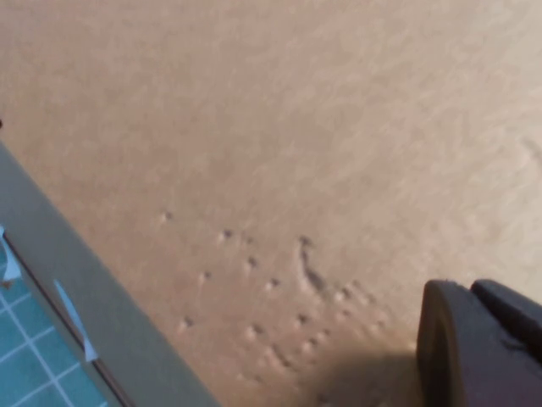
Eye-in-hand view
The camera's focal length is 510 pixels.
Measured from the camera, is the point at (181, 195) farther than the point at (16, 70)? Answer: no
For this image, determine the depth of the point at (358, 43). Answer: 0.191 m
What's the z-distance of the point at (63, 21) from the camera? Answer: 0.184 m
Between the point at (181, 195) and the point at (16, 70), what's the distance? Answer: 0.075 m
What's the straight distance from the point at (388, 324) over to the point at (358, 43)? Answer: 0.112 m
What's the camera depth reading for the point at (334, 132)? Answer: 0.162 m
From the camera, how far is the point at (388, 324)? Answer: 0.123 m
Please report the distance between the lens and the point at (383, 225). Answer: 0.141 m
